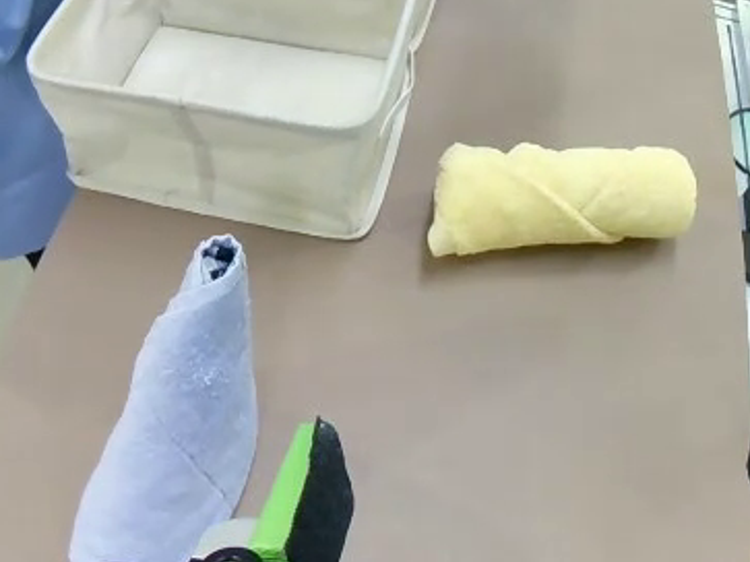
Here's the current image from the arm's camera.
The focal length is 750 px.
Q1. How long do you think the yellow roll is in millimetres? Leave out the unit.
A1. 214

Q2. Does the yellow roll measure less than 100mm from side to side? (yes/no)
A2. Yes

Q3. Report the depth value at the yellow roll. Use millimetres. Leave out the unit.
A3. 573

